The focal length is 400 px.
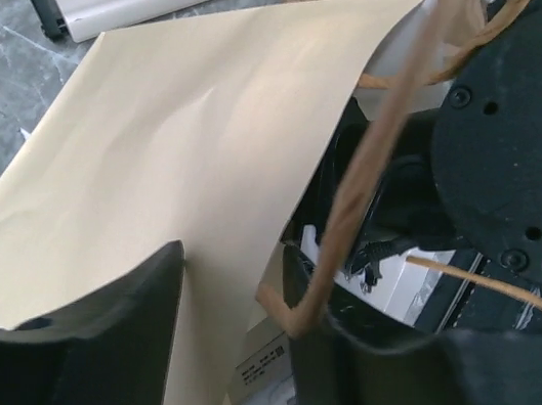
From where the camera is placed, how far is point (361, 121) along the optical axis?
0.587ft

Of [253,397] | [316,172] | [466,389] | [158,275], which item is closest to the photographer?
[466,389]

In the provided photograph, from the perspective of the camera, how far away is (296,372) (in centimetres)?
11.6

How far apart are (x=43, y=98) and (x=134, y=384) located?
0.373 m

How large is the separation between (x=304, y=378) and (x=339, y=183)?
9.0 centimetres

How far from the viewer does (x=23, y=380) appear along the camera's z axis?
48 mm

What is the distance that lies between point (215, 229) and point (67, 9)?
331 mm

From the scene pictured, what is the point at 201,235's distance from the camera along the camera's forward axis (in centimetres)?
15.5

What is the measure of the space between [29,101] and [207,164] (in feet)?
0.988

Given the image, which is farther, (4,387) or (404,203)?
(404,203)

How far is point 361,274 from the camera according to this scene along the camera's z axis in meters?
0.197

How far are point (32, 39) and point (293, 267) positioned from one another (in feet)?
1.310

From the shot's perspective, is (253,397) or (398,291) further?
(398,291)

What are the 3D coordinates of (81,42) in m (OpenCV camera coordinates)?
(-0.191, -0.161, 0.392)

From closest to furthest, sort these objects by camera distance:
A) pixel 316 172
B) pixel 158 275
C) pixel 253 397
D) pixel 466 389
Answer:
1. pixel 466 389
2. pixel 158 275
3. pixel 253 397
4. pixel 316 172

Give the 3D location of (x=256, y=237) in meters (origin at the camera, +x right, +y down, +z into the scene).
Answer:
(-0.005, 0.013, 0.144)

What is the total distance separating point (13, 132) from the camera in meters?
0.365

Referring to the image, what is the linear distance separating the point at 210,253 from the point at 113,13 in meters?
0.330

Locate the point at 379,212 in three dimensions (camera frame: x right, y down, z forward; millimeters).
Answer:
(44, 4, 166)

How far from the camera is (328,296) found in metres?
0.096

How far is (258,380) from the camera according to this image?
0.480 ft

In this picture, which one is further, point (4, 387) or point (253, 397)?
point (253, 397)

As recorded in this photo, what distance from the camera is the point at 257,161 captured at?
15.7cm
